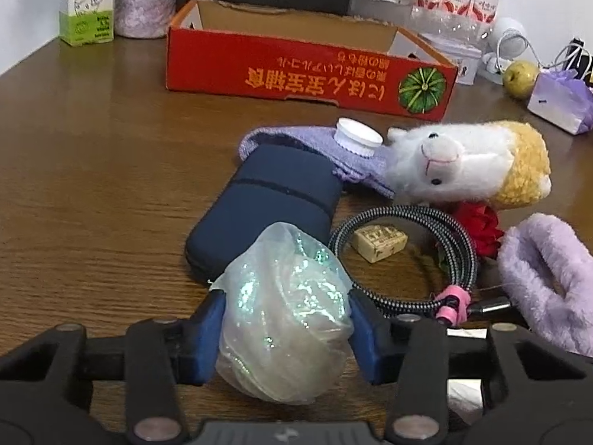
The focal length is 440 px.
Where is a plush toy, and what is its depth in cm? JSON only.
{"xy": [498, 164], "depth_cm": 25.4}
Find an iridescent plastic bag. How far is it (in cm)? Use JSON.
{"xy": [288, 327], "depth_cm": 13.2}
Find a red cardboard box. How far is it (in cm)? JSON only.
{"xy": [347, 63], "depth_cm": 45.9}
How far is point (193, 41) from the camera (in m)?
0.432
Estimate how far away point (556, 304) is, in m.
0.190
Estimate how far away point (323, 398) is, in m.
0.182
